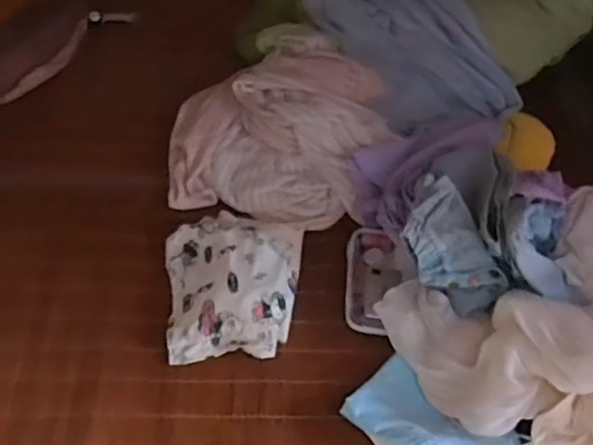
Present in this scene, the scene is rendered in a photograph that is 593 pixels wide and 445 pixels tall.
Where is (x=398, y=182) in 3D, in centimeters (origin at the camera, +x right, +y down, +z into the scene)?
(20.8, -8.1, 127.5)

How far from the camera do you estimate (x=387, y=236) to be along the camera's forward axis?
1.240m

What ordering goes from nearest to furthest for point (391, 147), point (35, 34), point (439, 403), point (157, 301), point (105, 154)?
1. point (439, 403)
2. point (157, 301)
3. point (391, 147)
4. point (105, 154)
5. point (35, 34)

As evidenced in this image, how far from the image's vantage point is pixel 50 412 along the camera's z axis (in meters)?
1.034

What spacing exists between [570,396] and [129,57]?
1.253 metres

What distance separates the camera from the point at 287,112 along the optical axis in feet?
4.539

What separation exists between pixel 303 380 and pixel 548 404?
403 millimetres

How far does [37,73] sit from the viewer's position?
1.547 m

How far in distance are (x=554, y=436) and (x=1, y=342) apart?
38.84 inches

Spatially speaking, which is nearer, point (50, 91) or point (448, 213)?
point (448, 213)

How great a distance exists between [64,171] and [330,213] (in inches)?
25.31

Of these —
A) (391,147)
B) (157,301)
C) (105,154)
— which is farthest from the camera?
(105,154)

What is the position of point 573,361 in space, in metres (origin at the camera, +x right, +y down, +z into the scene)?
(0.422, 0.212, 0.956)

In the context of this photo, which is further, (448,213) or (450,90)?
(450,90)

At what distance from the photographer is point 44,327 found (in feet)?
3.848

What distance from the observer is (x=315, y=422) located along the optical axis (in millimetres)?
1054

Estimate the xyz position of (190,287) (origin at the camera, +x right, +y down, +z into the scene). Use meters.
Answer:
(-0.202, 0.124, 1.156)

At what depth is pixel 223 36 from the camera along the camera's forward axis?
5.079ft

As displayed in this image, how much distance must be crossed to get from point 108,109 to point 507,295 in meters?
1.029

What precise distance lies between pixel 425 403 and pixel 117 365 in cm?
54.8

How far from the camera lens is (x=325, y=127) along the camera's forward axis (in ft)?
4.499

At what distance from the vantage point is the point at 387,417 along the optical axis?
100.4cm

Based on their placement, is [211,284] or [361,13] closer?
[211,284]
